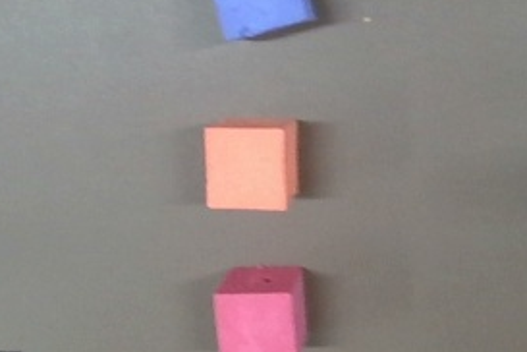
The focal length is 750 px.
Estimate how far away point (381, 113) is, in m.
0.589
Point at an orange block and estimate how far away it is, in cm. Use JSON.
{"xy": [251, 153], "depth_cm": 54.1}
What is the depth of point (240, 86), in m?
0.602
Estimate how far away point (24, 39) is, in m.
0.620
